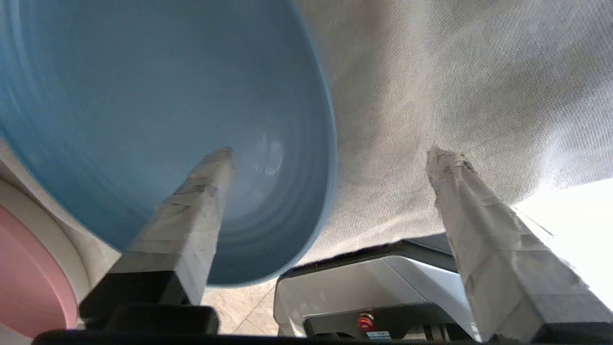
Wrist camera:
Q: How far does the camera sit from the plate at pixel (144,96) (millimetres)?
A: Roughly 158 millimetres.
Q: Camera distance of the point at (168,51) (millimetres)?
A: Roughly 137 millimetres.
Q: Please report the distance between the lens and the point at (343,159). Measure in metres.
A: The camera is 0.130 metres from the point at (343,159).
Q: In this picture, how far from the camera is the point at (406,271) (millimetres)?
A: Maybe 438 millimetres.
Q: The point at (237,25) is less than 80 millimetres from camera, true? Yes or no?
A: no
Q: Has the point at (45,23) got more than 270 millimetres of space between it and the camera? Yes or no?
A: no
